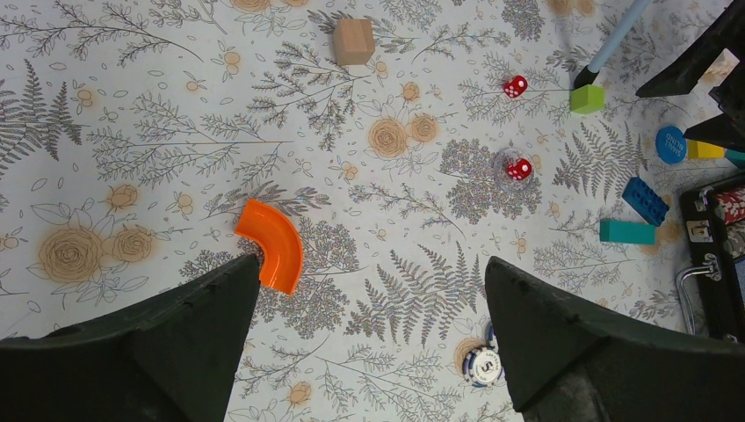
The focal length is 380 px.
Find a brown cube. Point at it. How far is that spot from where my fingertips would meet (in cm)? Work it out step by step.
Where the fingertips would meet: pixel (368, 262), depth ≈ 14.9 cm
Brown cube: pixel (352, 32), depth ≈ 33.5 cm
Ahead = object depth - fingertip depth = 33.5 - 14.9 = 18.6 cm
Right of the fingertips ≈ -1.7 cm
Down from the fingertips ≈ -18.1 cm
Straight-line distance = √(ahead² + right² + down²) = √(18.6² + (-1.7)² + (-18.1)²) = 26.0 cm
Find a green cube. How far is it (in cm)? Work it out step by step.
Position in the image: (588, 96)
Edges: (587, 85), (587, 113)
Apparent size = 113 - 85 = 28 px
True size ≈ 3.1 cm
Distance = focal length × true size / apparent size = 380 × 3.1 / 28 = 42.1 cm
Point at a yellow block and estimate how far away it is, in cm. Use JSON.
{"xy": [702, 153], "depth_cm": 49.9}
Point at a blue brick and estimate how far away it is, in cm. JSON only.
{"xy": [645, 201], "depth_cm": 46.3}
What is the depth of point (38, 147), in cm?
28.3
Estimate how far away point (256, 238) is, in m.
0.316
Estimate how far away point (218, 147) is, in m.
0.323
